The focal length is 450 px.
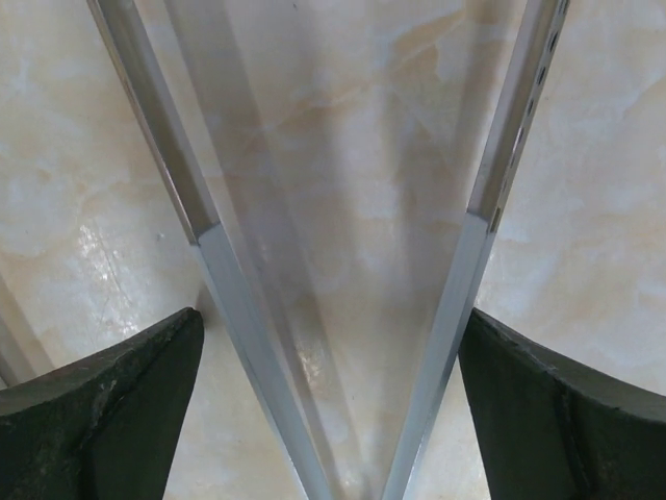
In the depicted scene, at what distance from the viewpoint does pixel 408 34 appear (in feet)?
0.409

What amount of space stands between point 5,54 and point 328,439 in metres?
0.160

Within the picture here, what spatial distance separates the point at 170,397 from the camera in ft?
0.391

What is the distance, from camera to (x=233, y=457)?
17.1 centimetres

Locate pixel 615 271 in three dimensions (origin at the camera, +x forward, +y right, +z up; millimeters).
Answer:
(145, 93, -7)

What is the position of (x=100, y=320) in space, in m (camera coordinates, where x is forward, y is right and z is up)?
(0.154, -0.079, -0.024)

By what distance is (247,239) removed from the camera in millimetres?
144

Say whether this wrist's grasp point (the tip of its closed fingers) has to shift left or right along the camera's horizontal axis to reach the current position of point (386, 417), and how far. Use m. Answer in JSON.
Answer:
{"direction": "right", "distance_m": 0.021}

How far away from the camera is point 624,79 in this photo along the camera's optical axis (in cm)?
12.7

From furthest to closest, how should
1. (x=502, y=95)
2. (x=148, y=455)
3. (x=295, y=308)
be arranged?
(x=295, y=308), (x=502, y=95), (x=148, y=455)

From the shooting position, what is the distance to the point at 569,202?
138 millimetres

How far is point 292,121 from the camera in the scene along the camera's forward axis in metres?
0.133

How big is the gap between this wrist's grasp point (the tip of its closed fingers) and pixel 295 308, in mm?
12

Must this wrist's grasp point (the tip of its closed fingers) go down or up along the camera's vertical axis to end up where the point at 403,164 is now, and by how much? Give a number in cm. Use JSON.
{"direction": "up", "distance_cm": 4.7}

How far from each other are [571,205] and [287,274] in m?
0.092

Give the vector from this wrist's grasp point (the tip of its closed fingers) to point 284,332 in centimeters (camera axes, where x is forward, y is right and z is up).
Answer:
(0.5, -1.5, -0.7)

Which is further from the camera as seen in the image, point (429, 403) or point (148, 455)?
point (429, 403)

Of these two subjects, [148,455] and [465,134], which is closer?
[148,455]

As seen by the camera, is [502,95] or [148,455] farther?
[502,95]

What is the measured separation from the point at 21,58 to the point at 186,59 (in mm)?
47

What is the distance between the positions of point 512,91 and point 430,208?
4.1 cm

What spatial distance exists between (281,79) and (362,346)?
8.9 centimetres

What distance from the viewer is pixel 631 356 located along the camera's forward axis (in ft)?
0.507

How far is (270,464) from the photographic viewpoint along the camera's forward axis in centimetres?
17.1

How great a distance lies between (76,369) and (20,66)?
3.66 inches

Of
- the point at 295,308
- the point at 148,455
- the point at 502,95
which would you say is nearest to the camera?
the point at 148,455

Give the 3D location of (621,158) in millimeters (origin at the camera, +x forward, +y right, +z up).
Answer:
(134, 88, 28)
